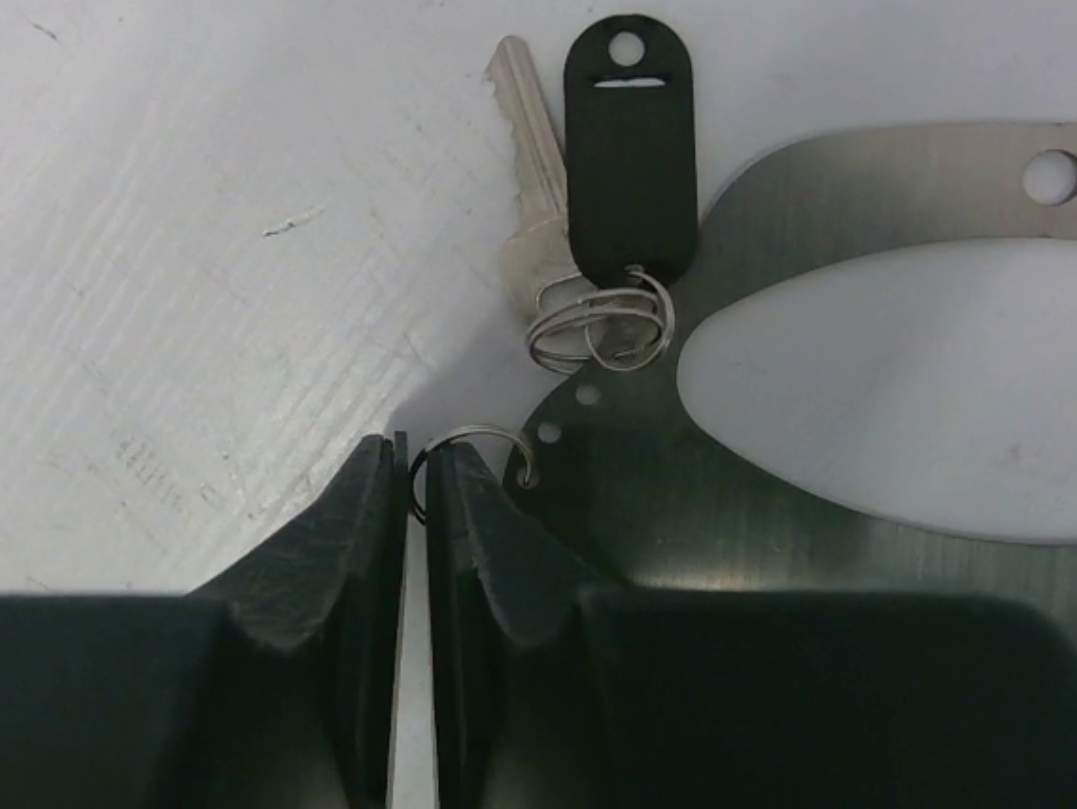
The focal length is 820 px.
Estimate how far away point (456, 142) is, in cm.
15.2
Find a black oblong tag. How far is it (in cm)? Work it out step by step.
Location: (630, 101)
Opposite edges: (624, 15), (635, 264)
Size in pixels = sqrt((635 - 624)^2 + (264 - 15)^2) = 249 px
Real size ≈ 4.4 cm
Depth = focal length * real size / size in pixels = 820 * 4.4 / 249 = 14.5 cm
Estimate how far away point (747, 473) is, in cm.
14.7
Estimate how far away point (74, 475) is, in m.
0.168
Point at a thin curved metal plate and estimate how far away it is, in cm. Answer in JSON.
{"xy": [652, 501], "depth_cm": 15.0}
